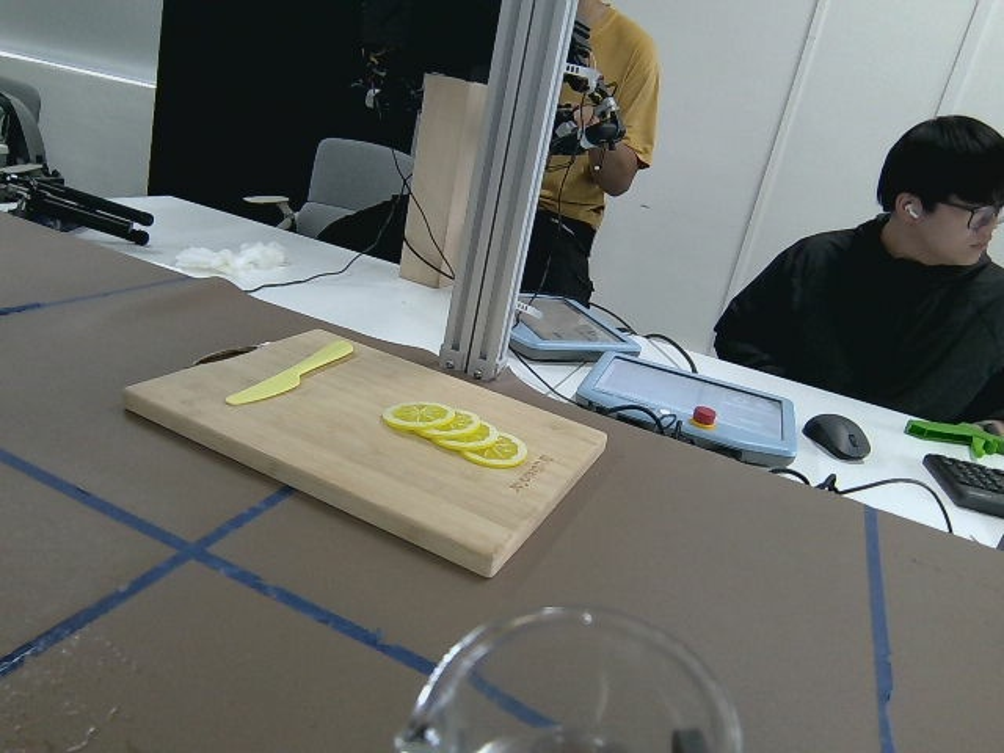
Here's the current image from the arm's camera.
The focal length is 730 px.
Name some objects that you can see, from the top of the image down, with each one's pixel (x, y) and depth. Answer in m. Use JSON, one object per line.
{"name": "gray office chair", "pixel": [347, 176], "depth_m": 2.620}
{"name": "black tripod", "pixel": [41, 200], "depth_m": 1.252}
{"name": "white crumpled tissue", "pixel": [262, 254], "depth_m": 1.382}
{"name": "yellow knife", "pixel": [286, 380], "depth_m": 0.625}
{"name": "lemon slice", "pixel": [410, 416], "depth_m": 0.597}
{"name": "lemon slice", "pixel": [463, 424], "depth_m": 0.592}
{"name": "black computer mouse", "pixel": [838, 435], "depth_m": 1.031}
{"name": "lemon slice", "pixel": [485, 435], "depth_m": 0.583}
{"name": "wooden cutting board", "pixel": [325, 438], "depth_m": 0.550}
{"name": "green plastic object", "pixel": [982, 443], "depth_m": 1.144}
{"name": "lemon slice", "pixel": [509, 451], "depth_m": 0.578}
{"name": "black keyboard", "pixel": [973, 485], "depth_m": 0.969}
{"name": "clear glass beaker", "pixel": [546, 680], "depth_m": 0.386}

